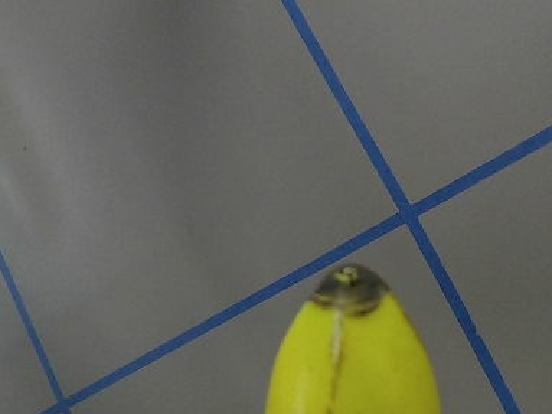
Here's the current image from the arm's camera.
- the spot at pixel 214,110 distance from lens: 58.8 centimetres.
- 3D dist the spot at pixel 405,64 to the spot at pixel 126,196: 28.2 centimetres.
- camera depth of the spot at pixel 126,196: 62.8 centimetres.
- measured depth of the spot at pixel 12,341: 69.0 centimetres.
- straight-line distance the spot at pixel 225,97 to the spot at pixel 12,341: 34.8 centimetres.
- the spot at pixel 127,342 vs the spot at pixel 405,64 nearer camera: The spot at pixel 405,64.
